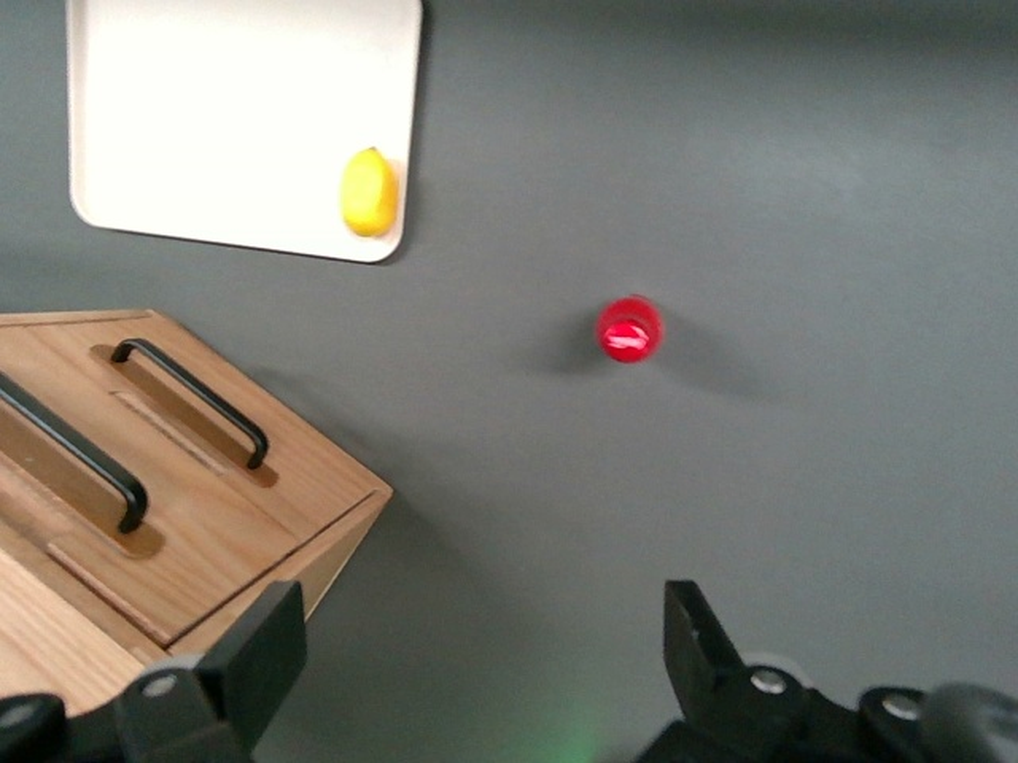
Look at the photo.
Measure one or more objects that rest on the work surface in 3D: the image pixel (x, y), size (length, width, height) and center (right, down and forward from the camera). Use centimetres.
1. red cylindrical object: [629, 329]; [4.7, 3.8, 18.6]; [9.9, -4.9, 50.3] cm

